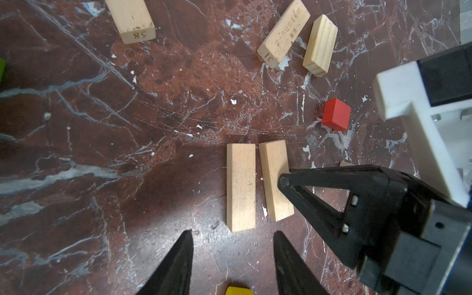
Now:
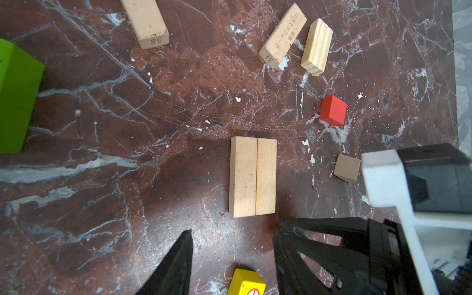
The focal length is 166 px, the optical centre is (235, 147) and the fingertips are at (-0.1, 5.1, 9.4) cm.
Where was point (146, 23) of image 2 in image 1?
[128, 15]
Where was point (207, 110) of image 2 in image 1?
[198, 113]
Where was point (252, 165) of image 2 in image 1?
[251, 174]
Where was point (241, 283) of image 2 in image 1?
out of view
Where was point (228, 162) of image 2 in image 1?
[223, 171]
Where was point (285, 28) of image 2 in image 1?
[287, 24]
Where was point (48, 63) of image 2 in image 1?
[11, 58]
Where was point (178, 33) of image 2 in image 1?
[166, 27]
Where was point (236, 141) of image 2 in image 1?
[232, 148]
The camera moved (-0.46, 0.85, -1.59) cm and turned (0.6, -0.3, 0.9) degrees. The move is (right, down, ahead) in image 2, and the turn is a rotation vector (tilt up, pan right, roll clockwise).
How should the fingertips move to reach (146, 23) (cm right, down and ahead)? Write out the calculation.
Match in image 1: (128, 15)
Lens distortion: small
Without the rotation = (128, 15) rotated by (-0.6, 0.3, -0.9) degrees = (128, 20)
Shift in x = 128 - 146 = -18 px
Pixels from centre = 128 - 235 = -107 px
Depth = (focal length * move right - pixels from centre * move ahead) / shift = (166 * (-0.46) - (-107) * (-1.59)) / (-18) = (-76.36 - 170.13) / (-18) = -246.49 / (-18) = 13.7 cm
Right of the camera ≈ -7.3 cm
Down from the camera ≈ -9.5 cm
Offset = (right, down, depth) - fingertips = (-7.3, -9.5, 13.7) - (-0.1, 5.1, 9.4) = (-7.2, -14.6, 4.3) cm
Is that point where the fingertips would close? no
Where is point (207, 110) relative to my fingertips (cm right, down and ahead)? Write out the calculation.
Match in image 1: (198, 113)
Lens distortion: small
Without the rotation = (198, 113) rotated by (-0.6, 0.3, -0.9) degrees = (198, 115)
Shift in x = 198 - 207 = -9 px, too small to triangulate
Estimated depth ≈ 16.9 cm
Right of the camera ≈ -2.8 cm
Down from the camera ≈ -3.5 cm
Offset = (right, down, depth) - fingertips = (-2.8, -3.5, 16.9) - (-0.1, 5.1, 9.4) = (-2.7, -8.6, 7.5) cm
Is that point where the fingertips would close? no
